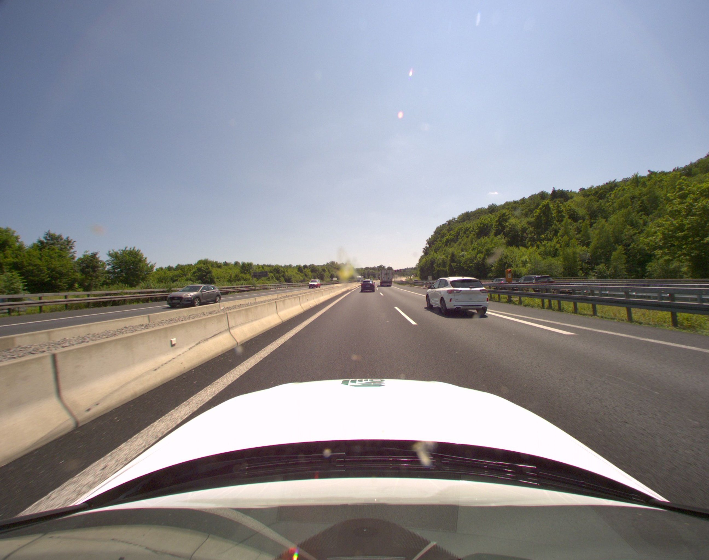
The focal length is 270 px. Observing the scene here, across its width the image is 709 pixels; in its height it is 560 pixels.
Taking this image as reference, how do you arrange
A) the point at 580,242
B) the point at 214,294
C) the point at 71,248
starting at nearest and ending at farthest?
the point at 214,294 → the point at 71,248 → the point at 580,242

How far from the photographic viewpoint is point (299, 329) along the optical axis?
8.46 metres

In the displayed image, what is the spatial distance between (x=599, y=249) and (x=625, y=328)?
6642cm

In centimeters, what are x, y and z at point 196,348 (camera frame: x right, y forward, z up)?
(-309, 503, -131)

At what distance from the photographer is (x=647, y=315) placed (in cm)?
969

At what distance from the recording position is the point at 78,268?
3810 centimetres

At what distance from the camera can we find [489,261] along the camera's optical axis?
224 ft

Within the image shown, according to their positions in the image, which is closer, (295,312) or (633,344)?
(633,344)

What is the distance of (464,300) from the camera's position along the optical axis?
32.0ft

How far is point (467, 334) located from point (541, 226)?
262ft

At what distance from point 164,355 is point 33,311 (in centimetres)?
2051

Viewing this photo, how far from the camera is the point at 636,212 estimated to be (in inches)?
2365

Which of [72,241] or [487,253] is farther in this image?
[487,253]

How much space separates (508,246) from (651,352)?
234ft

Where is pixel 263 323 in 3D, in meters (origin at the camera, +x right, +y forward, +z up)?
(-2.98, 8.26, -1.38)

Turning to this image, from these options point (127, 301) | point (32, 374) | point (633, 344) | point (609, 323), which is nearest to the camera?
point (32, 374)

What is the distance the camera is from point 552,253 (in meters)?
62.9

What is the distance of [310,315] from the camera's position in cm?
1171

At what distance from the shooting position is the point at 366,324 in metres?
9.21

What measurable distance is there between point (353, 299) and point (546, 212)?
240 ft

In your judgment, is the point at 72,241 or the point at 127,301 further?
the point at 72,241

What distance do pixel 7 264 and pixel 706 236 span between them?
73740 mm

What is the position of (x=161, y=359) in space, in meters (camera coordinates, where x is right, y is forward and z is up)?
(-3.16, 4.24, -1.27)
